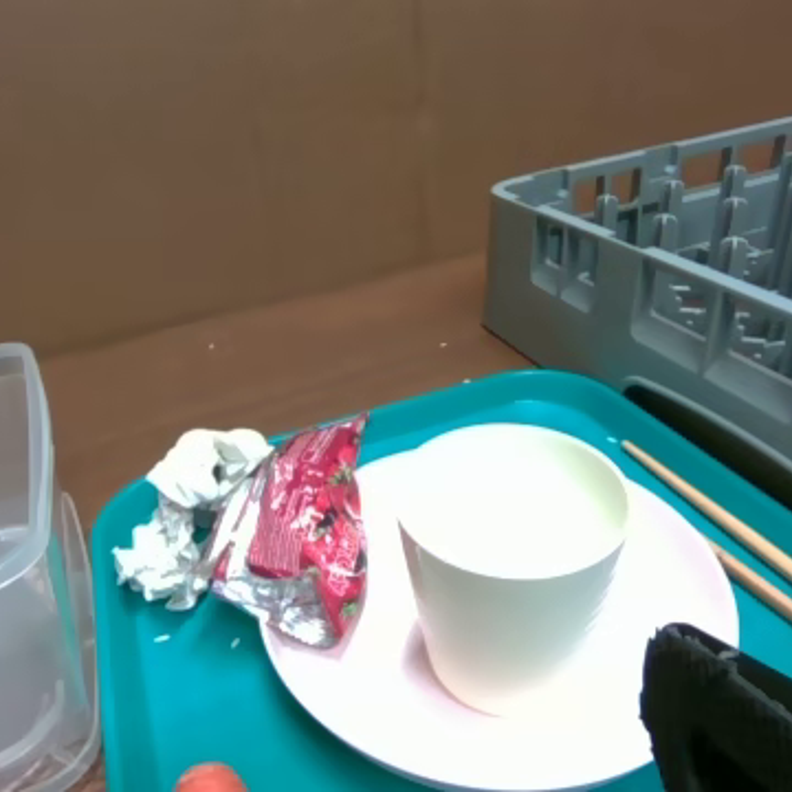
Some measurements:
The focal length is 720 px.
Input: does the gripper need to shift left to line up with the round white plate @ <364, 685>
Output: nope
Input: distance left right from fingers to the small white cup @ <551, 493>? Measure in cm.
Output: right: 8.8 centimetres
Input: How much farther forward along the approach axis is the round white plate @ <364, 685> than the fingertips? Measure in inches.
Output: approximately 5.0 inches
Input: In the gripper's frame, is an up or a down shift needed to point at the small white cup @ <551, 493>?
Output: down
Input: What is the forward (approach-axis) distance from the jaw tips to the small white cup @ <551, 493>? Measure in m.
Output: approximately 0.143 metres
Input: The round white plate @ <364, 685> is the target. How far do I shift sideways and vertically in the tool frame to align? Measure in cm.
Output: right: 2.3 centimetres, down: 14.8 centimetres
